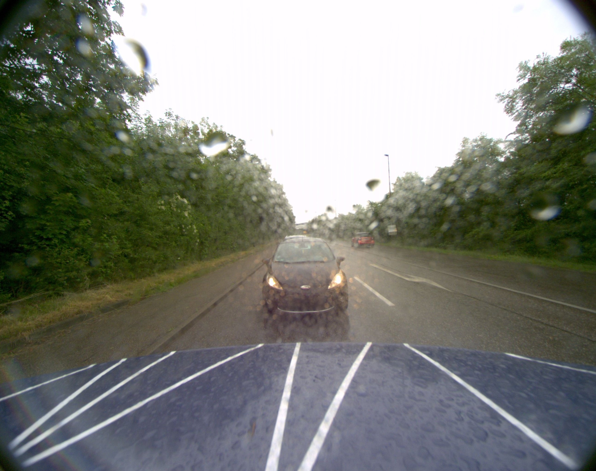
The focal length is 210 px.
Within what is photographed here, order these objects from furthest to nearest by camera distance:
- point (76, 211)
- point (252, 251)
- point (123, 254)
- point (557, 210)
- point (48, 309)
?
point (252, 251) → point (557, 210) → point (123, 254) → point (76, 211) → point (48, 309)

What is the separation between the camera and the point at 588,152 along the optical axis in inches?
285

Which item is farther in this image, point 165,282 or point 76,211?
point 165,282

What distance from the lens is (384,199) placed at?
2858cm

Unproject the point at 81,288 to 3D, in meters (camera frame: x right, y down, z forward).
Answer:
(-5.14, 1.19, 4.94)

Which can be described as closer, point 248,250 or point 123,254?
point 123,254

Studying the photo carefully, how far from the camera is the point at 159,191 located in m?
9.39

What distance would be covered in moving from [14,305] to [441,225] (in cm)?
2101

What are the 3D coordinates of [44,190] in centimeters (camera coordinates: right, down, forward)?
(-619, -116, 508)

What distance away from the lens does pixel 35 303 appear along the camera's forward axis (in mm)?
4323

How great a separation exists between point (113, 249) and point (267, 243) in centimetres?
2433

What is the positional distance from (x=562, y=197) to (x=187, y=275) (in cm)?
1635

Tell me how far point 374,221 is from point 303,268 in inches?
976

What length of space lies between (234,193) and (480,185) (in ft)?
60.4

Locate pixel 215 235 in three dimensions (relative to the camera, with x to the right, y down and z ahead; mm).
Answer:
(-5227, -159, 13006)

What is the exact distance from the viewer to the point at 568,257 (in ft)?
28.3

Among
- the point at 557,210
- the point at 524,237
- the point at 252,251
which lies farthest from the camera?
the point at 252,251

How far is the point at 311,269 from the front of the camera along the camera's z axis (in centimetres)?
443

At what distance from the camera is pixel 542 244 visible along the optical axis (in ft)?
32.7

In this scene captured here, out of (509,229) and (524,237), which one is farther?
(509,229)

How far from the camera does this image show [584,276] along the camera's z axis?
6.77m

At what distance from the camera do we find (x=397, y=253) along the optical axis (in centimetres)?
1515

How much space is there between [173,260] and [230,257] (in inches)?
233
